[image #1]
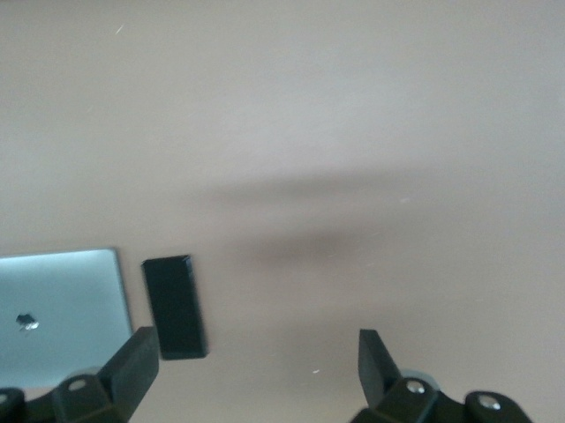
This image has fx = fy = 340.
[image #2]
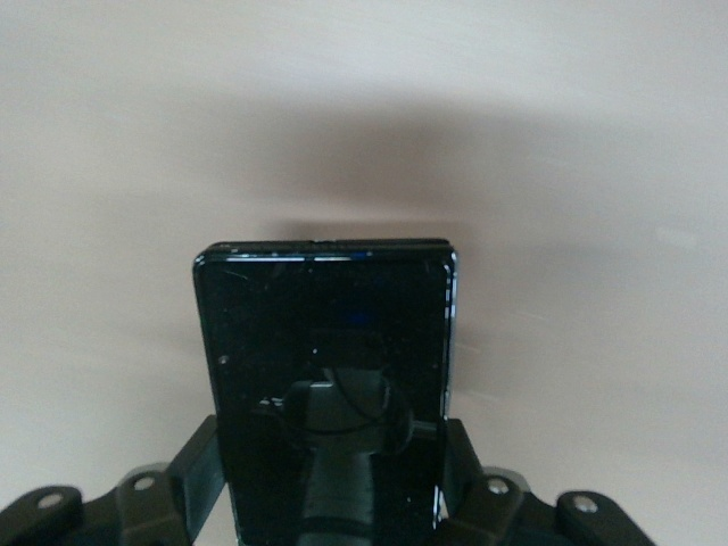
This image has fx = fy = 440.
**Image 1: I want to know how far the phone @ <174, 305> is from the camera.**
about 0.502m

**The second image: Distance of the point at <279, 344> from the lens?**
about 0.121m

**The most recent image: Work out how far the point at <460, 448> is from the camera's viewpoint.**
about 0.129m

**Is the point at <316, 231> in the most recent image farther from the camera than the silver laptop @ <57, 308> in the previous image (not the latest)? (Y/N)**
N

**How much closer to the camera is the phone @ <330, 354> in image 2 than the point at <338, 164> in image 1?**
0.335m

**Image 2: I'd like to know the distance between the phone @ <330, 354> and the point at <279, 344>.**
about 0.014m

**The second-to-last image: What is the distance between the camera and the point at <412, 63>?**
about 0.429m

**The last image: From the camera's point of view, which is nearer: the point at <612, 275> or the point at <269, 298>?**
the point at <269, 298>

